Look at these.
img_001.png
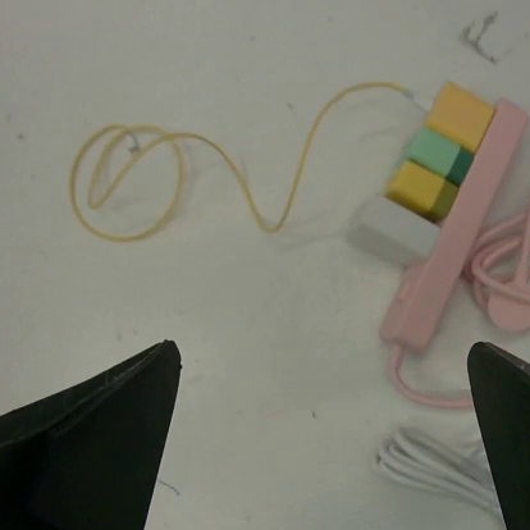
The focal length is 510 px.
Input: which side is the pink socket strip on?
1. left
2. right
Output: 2
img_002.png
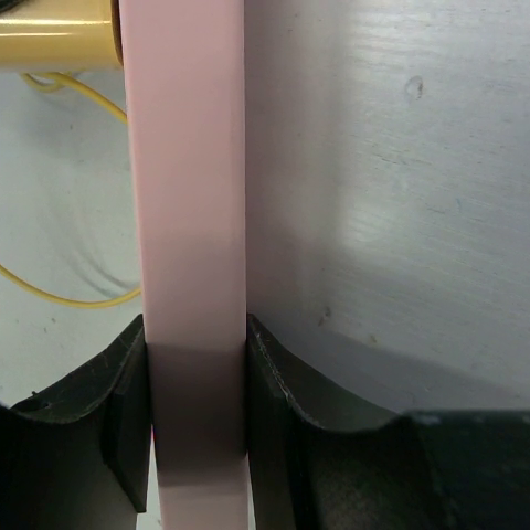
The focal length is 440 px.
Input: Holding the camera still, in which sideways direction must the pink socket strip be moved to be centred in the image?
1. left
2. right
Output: 2
